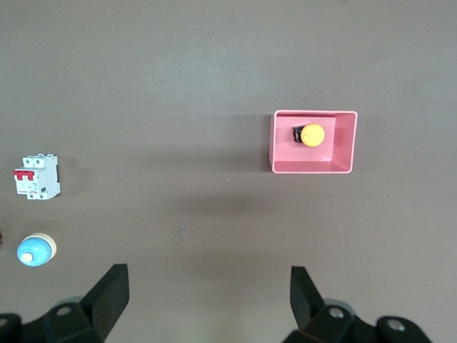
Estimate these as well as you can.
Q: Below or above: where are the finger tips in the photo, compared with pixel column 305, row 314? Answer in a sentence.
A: In the photo, the finger tips are above pixel column 305, row 314.
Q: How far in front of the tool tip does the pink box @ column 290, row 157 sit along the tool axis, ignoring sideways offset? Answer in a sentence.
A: I'd say 15.7 inches.
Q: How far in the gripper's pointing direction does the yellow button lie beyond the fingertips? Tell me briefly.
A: Still 12.0 inches.
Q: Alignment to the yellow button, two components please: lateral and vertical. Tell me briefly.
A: 6.0 inches right and 3.4 inches up, then it's aligned.
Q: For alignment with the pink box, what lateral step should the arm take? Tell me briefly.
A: About 5.4 inches right, I think.
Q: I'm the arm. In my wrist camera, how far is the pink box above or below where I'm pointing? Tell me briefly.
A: Estimate: 1.7 inches up.
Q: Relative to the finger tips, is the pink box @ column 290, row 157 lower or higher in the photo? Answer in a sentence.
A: In the photo, the pink box @ column 290, row 157 appears higher than the finger tips.
